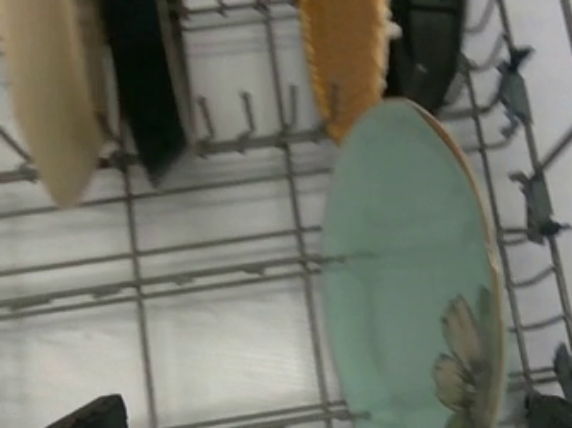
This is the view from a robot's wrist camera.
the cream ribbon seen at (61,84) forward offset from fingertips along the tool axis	cream ribbon not visible
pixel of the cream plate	(43,31)
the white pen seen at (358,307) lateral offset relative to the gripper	white pen not found
